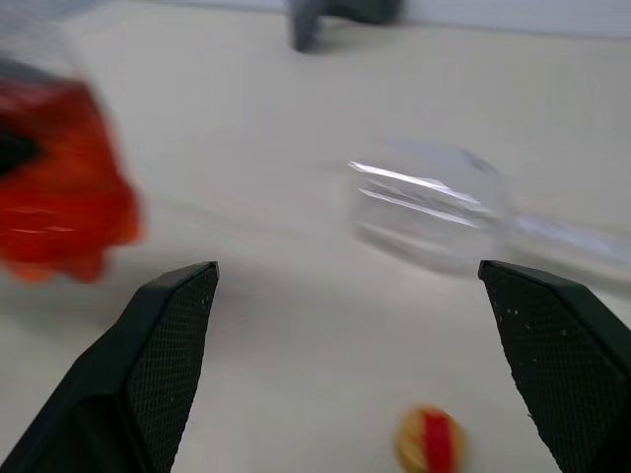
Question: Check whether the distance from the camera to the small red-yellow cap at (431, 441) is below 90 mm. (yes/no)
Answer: no

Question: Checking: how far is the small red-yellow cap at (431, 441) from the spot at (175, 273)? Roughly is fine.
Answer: 151 mm

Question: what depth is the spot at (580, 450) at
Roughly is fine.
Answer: 66 mm

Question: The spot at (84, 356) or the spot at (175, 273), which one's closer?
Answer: the spot at (84, 356)

